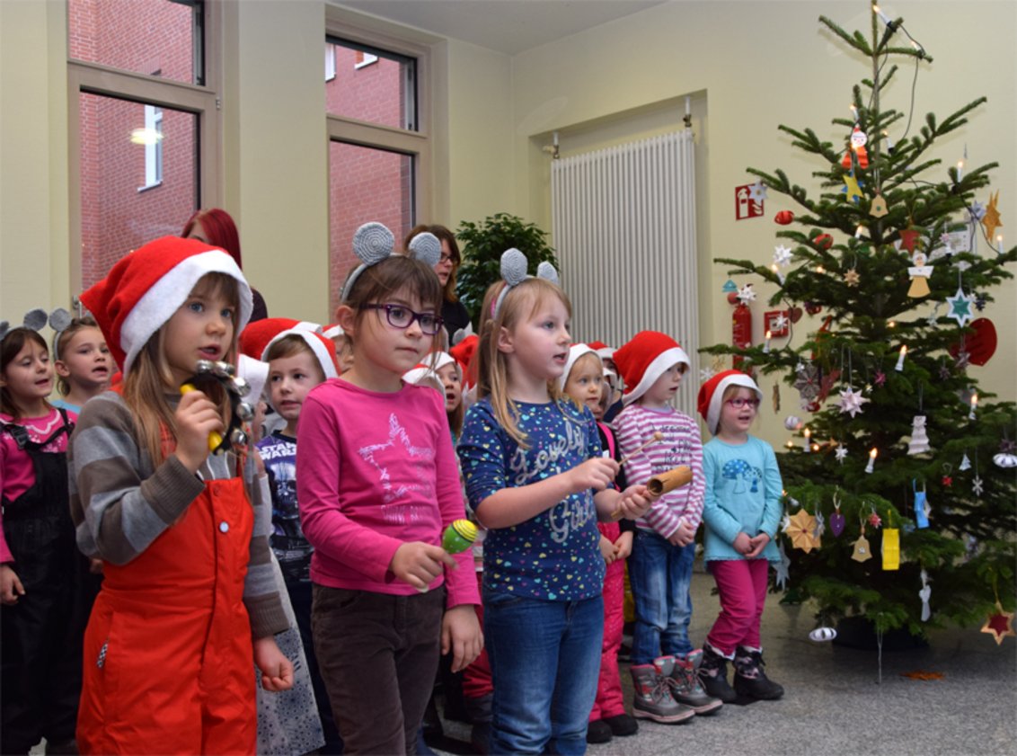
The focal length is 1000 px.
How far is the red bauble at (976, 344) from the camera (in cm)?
428.1
